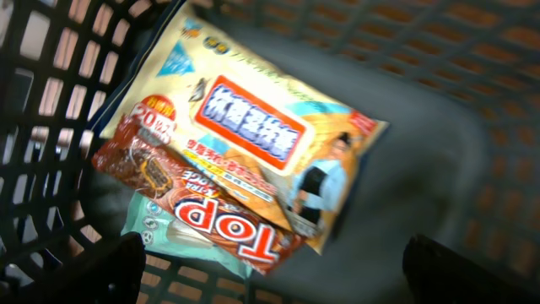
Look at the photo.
Input: To get to the packet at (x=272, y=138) in this view, which way must the red snack bar slide, left or right?
(A) left (B) right
Output: B
Input: Determine whether the basket at (x=428, y=62) must move left or right to become horizontally centred in the image.
(A) right (B) left
Output: B
Input: what vertical direction in the picture gets the gripper closer to the basket at (x=428, y=62), down or up?
(A) down (B) up
Output: B
